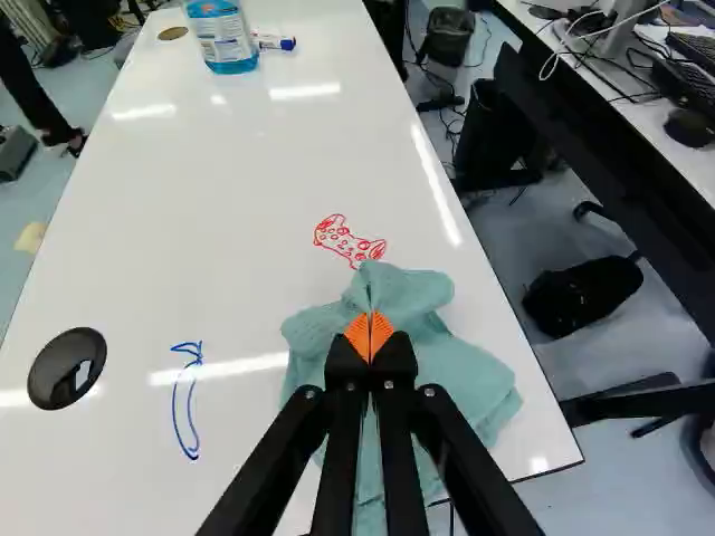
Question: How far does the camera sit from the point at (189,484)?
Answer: 23 cm

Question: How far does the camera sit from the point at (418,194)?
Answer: 39 cm

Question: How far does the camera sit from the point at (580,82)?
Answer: 54 cm

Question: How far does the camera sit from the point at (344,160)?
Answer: 43 cm

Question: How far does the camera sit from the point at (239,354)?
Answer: 29 cm

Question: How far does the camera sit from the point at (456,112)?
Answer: 175 cm

